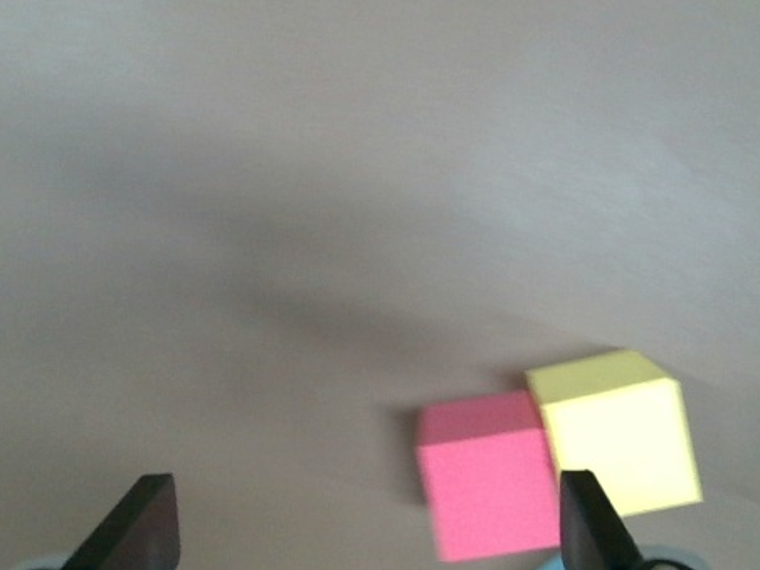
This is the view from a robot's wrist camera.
Operator: With x set to the yellow cube located at (616,431)'s center column, would img[:, x:] contain the pink-red cube located at (488,473)'s center?
Robot: no
Operator: Sweeping a vertical line from the image's left edge toward its right, would it reach the pink-red cube located at (488,473) before the yellow cube located at (616,431)?
Robot: yes
